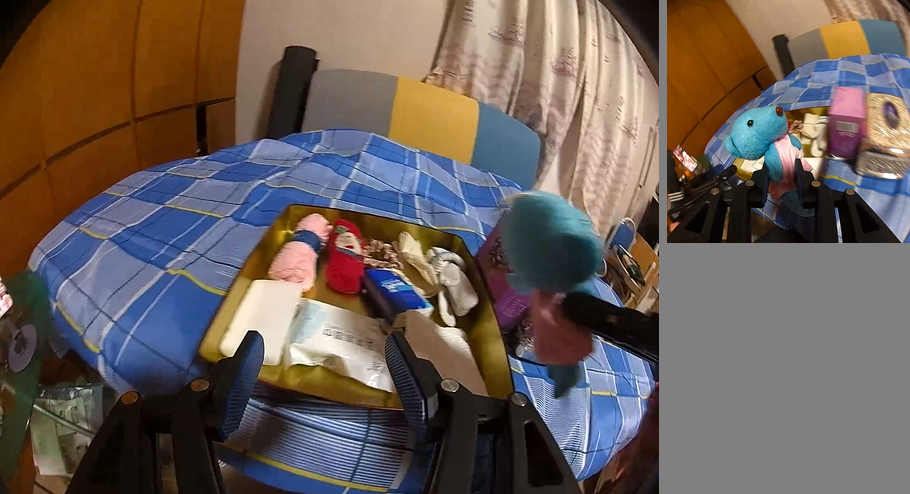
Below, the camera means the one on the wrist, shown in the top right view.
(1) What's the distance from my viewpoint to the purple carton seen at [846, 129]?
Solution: Close to 17.7 centimeters.
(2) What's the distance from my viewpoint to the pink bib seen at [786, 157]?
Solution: Close to 10.8 centimeters.
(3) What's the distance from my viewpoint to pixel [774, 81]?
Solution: Close to 157.8 centimeters.
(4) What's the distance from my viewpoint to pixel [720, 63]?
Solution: Close to 91.3 centimeters.
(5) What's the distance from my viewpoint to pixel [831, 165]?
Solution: Close to 23.6 centimeters.
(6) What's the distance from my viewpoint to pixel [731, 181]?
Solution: Close to 33.5 centimeters.
